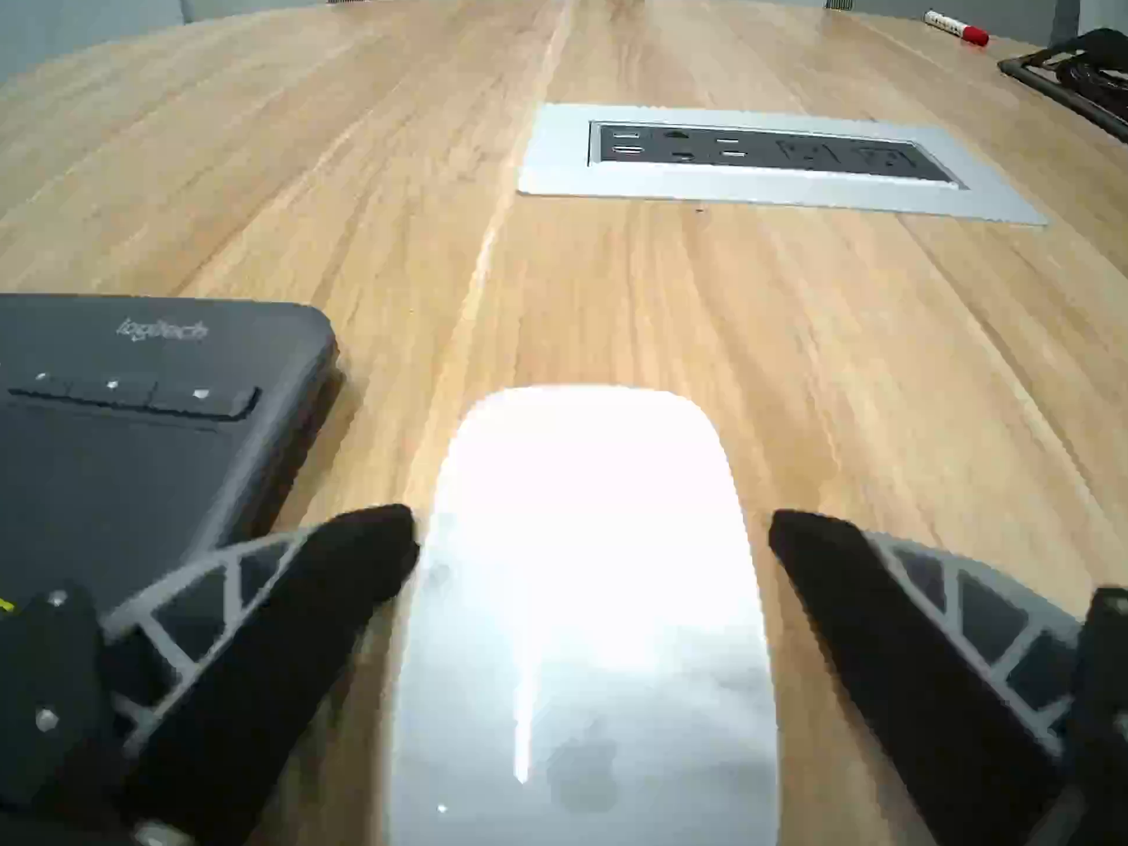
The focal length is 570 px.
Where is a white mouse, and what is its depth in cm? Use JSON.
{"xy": [584, 802], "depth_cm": 6.8}
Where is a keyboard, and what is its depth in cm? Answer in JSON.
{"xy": [38, 444], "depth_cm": 10.8}
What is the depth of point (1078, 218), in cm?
24.9
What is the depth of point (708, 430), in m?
0.12
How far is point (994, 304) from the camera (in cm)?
18.8
